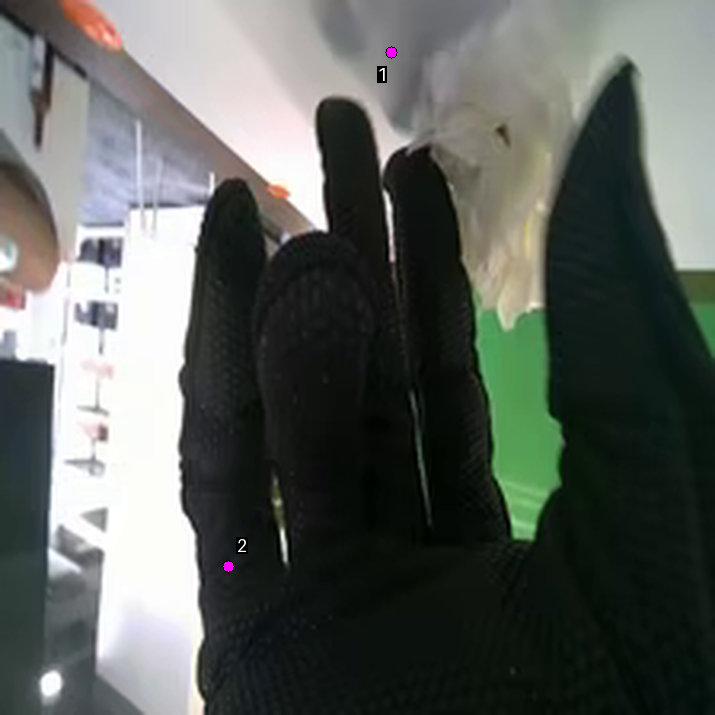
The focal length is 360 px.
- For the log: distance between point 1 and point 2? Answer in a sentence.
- Measured in 3D, the distance from point 1 to point 2 is 104 mm.
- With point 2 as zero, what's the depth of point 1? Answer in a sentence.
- The extra depth of point 1 over point 2 is 26 mm.
